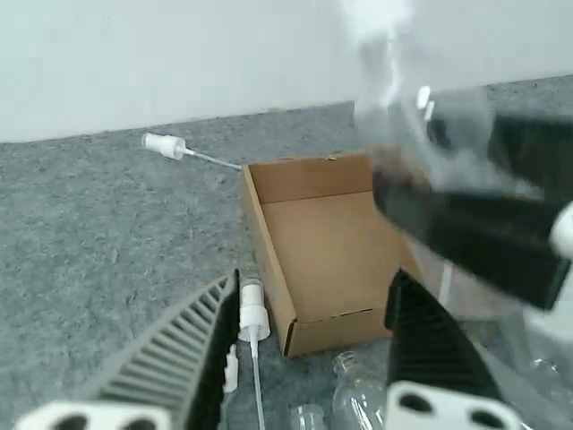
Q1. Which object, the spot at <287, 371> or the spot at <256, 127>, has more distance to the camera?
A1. The spot at <256, 127>

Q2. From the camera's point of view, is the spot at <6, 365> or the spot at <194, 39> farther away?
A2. The spot at <194, 39>

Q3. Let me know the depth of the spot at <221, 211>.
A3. About 0.433 m

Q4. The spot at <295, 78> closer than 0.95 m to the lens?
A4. Yes

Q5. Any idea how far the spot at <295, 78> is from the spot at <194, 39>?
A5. About 0.156 m

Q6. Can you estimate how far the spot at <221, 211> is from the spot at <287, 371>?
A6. About 0.198 m

